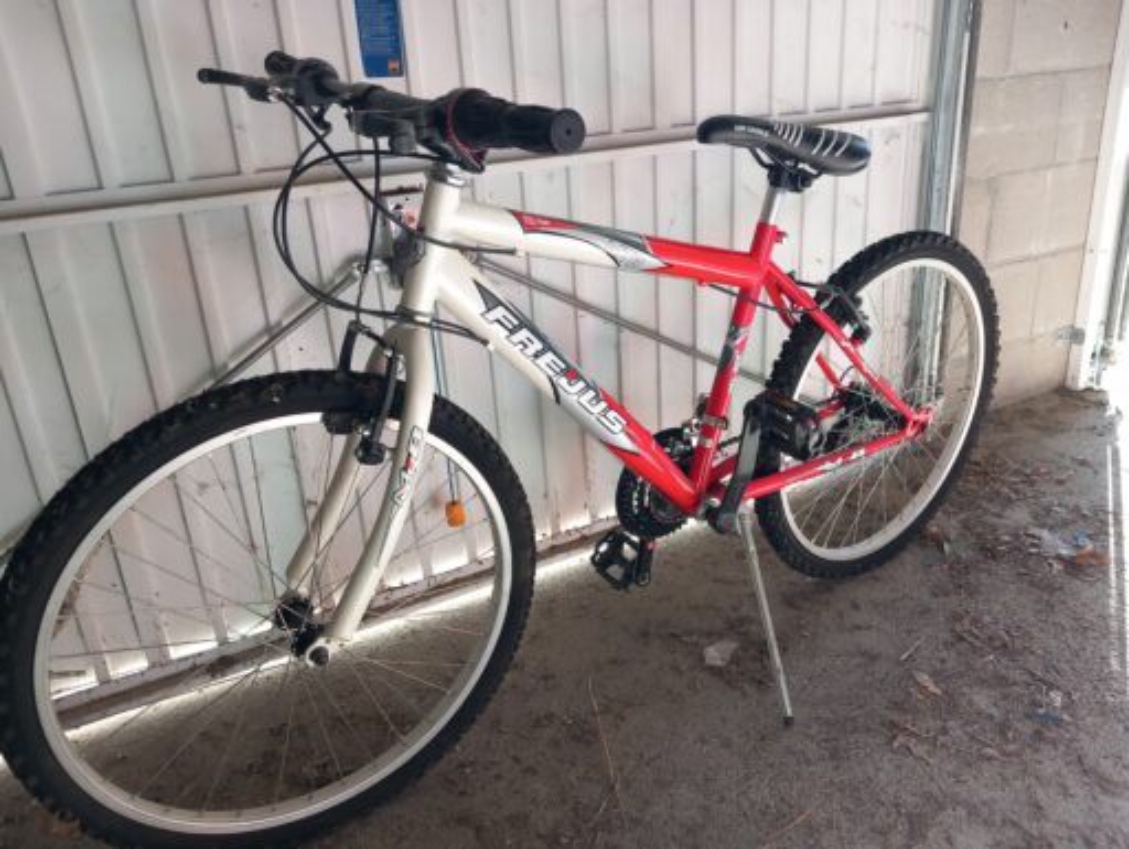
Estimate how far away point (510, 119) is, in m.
0.692
